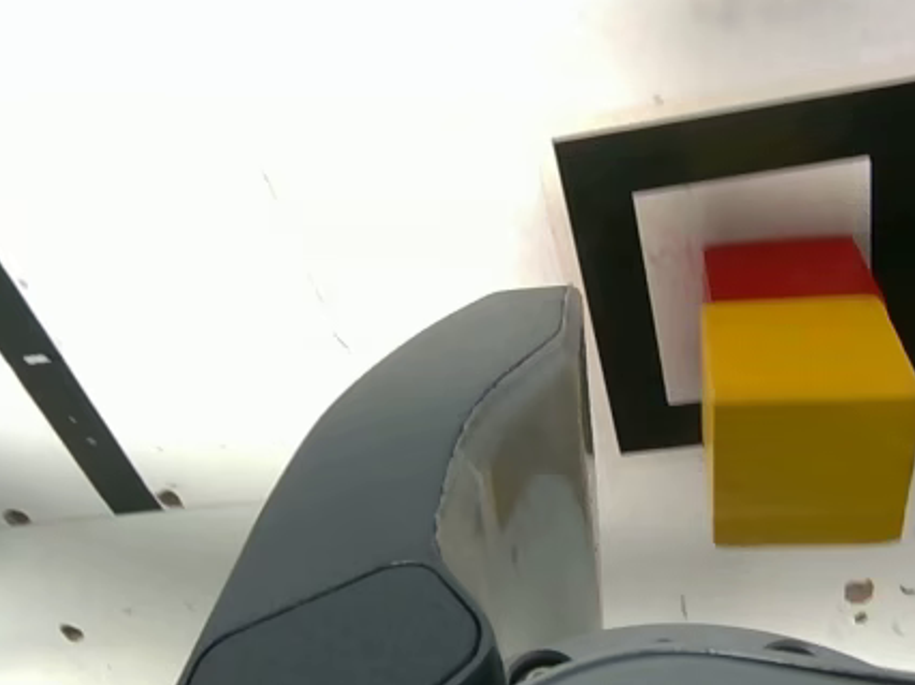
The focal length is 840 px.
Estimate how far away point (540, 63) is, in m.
0.20
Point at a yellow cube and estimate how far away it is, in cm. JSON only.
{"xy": [810, 417], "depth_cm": 16.6}
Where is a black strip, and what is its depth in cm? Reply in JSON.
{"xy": [9, 342], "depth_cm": 26.4}
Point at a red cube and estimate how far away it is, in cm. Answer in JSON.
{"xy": [787, 265], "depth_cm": 21.7}
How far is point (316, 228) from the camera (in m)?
0.23
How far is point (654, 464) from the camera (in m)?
0.28
